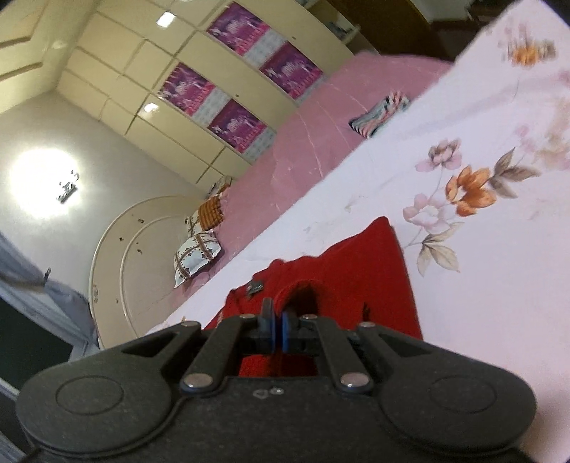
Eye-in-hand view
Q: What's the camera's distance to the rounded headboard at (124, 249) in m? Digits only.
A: 1.59
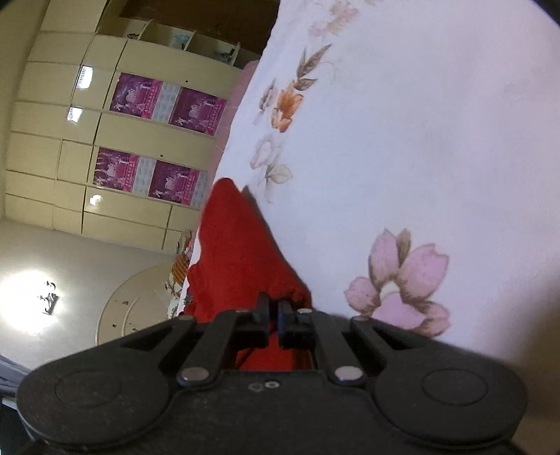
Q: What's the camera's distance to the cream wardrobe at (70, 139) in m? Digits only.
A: 1.80
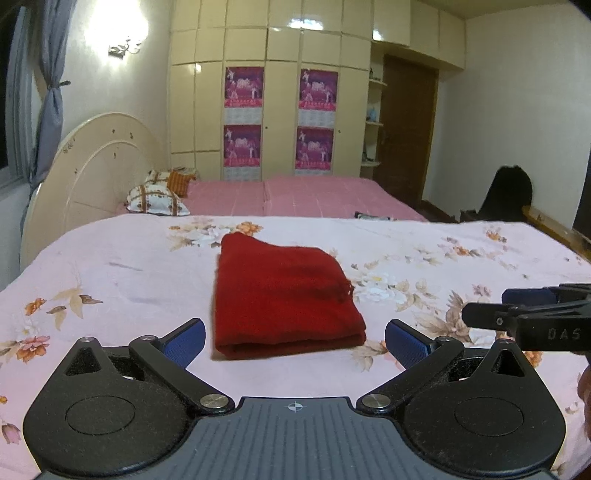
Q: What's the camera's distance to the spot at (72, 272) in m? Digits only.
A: 0.46
